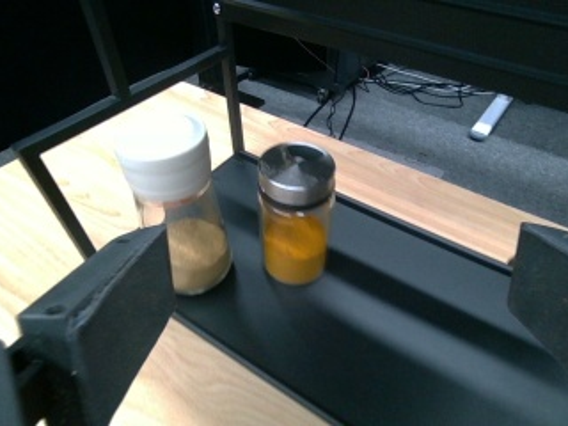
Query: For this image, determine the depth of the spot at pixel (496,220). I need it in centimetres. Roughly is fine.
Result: ~38 centimetres
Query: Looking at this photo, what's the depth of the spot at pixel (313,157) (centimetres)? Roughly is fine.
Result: ~26 centimetres
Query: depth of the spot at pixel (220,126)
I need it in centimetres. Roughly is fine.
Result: ~49 centimetres
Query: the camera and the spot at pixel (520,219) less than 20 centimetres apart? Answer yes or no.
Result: No
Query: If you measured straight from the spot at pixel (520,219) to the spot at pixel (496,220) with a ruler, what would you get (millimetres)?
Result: ~28 millimetres
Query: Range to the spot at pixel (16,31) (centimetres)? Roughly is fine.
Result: ~71 centimetres
